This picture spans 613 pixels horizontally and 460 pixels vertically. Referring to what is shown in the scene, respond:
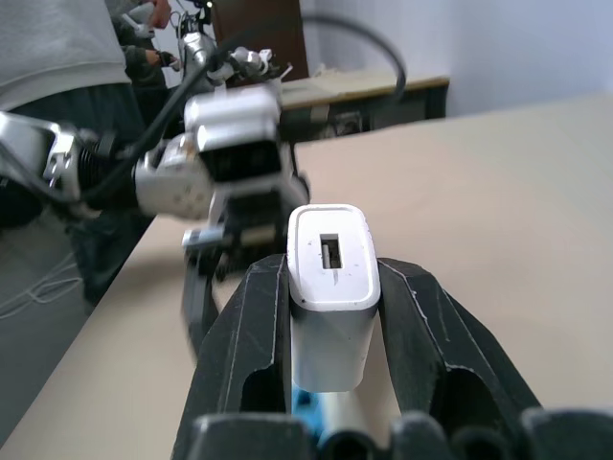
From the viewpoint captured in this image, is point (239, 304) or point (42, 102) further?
point (42, 102)

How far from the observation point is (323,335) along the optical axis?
0.301 ft

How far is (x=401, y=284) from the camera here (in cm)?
7.9

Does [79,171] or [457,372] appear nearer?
[457,372]

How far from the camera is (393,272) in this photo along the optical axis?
0.281ft

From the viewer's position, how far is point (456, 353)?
6.1 centimetres

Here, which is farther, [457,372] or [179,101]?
[179,101]

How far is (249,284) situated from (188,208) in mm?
224

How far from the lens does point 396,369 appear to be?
0.258 ft

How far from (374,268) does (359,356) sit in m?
0.025

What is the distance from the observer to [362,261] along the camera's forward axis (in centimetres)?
9.5

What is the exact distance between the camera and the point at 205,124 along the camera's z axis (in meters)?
0.178

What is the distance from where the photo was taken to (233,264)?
8.28 inches

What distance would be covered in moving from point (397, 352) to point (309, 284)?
2.4cm

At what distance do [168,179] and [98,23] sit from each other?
82.8 cm

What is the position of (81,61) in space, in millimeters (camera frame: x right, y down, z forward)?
(-486, -370, 824)

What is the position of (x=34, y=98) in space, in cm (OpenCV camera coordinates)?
(-56.2, -27.7, 78.5)

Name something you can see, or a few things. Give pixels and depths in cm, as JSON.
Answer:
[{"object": "white charger", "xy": [331, 288], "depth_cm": 8.8}]
